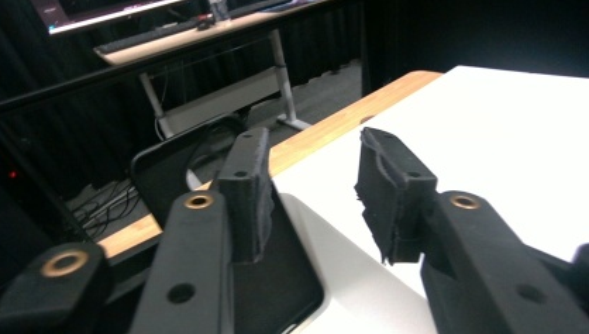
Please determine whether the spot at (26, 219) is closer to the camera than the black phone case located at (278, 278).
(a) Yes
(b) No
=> b
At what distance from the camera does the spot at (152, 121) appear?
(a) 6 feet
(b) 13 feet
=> a
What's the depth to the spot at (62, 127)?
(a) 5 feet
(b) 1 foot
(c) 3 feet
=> a
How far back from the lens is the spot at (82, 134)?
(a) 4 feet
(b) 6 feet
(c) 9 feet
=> b
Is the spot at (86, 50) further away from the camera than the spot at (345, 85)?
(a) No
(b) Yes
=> a
